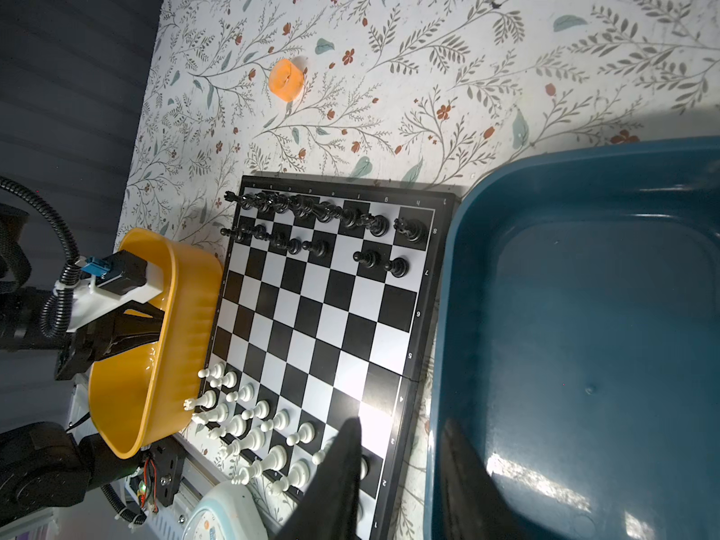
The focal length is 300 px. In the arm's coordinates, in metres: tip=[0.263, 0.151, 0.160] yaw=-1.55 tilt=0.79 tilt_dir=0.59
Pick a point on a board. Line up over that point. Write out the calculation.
Board: at (320, 334)
Where the gripper would land: (494, 368)
Error right in the image ≈ -0.159 m
Error up in the image ≈ 0.021 m
Image right, in the arm's axes = (cos(yaw), sin(yaw)) = (cos(-1.55), sin(-1.55)) = (0.021, -1.000)
Image up, in the arm's axes = (-sin(yaw), cos(yaw)) = (1.000, 0.021)
Move = error right * image right + error up * image up = -0.159 * (0.021, -1.000) + 0.021 * (1.000, 0.021) = (0.018, 0.159) m
Target = tip + move = (0.263, 0.151) + (0.018, 0.159) = (0.281, 0.310) m
Distance to move = sqrt(0.018^2 + 0.159^2) = 0.160 m
Lined up before moving (within 0.02 m)? 0.160 >= 0.02, so no
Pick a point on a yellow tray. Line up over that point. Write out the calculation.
Yellow tray: at (149, 392)
Where the gripper would land: (494, 368)
Error right in the image ≈ -0.359 m
Error up in the image ≈ -0.038 m
Image right, in the arm's axes = (cos(yaw), sin(yaw)) = (cos(-1.55), sin(-1.55)) = (0.021, -1.000)
Image up, in the arm's axes = (-sin(yaw), cos(yaw)) = (1.000, 0.021)
Move = error right * image right + error up * image up = -0.359 * (0.021, -1.000) + (-0.038) * (1.000, 0.021) = (-0.046, 0.358) m
Target = tip + move = (0.263, 0.151) + (-0.046, 0.358) = (0.217, 0.509) m
Distance to move = sqrt((-0.046)^2 + 0.358^2) = 0.361 m
Lined up before moving (within 0.02 m)? 0.361 >= 0.02, so no
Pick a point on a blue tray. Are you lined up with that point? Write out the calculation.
Blue tray: at (641, 383)
Where the gripper would land: (494, 368)
Error right in the image ≈ 0.086 m
Error up in the image ≈ -0.004 m
Image right, in the arm's axes = (cos(yaw), sin(yaw)) = (cos(-1.55), sin(-1.55)) = (0.021, -1.000)
Image up, in the arm's axes = (-sin(yaw), cos(yaw)) = (1.000, 0.021)
Move = error right * image right + error up * image up = 0.086 * (0.021, -1.000) + (-0.004) * (1.000, 0.021) = (-0.002, -0.086) m
Target = tip + move = (0.263, 0.151) + (-0.002, -0.086) = (0.261, 0.065) m
Distance to move = sqrt((-0.002)^2 + (-0.086)^2) = 0.086 m
Lined up (within 0.02 m)? 0.086 >= 0.02, so no
